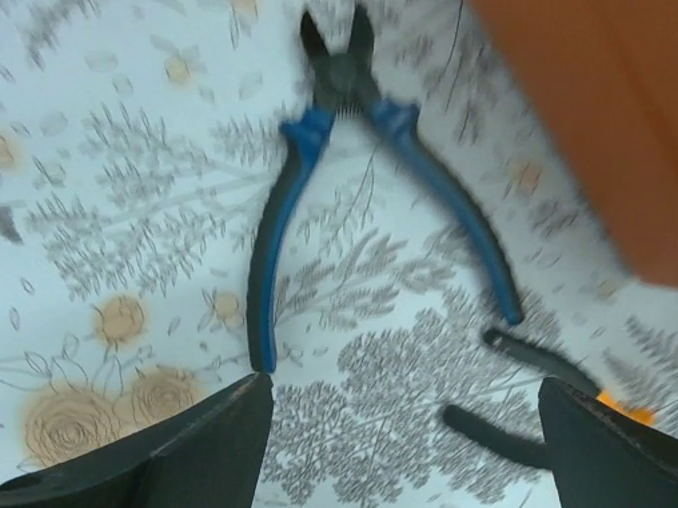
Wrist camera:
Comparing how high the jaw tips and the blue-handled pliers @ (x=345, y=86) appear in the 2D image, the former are lower.
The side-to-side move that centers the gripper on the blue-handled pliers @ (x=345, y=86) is 25 mm left.
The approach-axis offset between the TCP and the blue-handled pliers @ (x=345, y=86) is 120 mm.
